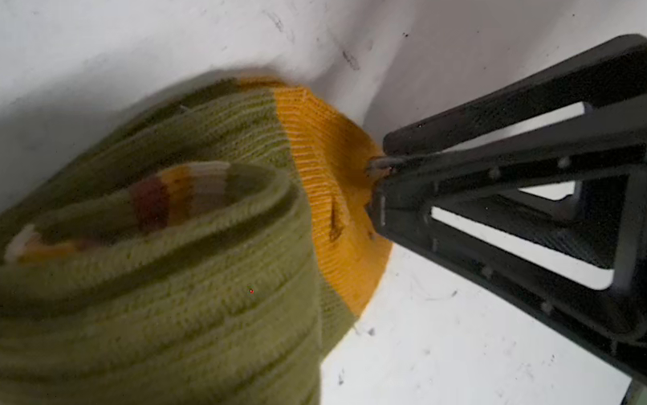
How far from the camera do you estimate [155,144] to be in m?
0.120

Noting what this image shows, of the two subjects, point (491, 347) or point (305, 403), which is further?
point (491, 347)

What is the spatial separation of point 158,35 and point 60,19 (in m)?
0.023

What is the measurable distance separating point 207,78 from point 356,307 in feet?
0.257

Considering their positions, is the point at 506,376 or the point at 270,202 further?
the point at 506,376

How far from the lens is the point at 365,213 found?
16.7 centimetres

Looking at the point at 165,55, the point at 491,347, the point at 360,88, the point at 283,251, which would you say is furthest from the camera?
the point at 491,347

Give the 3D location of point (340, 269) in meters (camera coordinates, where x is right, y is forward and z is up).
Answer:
(0.004, 0.161, -0.018)

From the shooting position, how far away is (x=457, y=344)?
21.6 centimetres

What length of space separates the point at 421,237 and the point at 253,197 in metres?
0.062

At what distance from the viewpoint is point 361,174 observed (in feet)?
0.549

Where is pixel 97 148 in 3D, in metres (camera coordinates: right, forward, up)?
(-0.052, 0.118, 0.012)

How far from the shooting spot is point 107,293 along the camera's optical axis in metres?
0.084

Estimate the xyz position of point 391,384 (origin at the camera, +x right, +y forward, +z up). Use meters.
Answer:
(0.021, 0.193, -0.057)

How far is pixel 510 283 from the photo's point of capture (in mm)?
147

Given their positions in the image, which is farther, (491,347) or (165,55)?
(491,347)

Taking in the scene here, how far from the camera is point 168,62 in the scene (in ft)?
0.421

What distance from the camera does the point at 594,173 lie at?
0.126m

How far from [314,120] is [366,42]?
41 mm

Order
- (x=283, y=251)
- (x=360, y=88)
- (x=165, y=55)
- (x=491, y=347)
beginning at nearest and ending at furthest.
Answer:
(x=283, y=251) < (x=165, y=55) < (x=360, y=88) < (x=491, y=347)

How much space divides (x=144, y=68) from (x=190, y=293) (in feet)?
0.199

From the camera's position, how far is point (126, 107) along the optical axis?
4.79 inches

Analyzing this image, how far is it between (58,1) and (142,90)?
26 millimetres
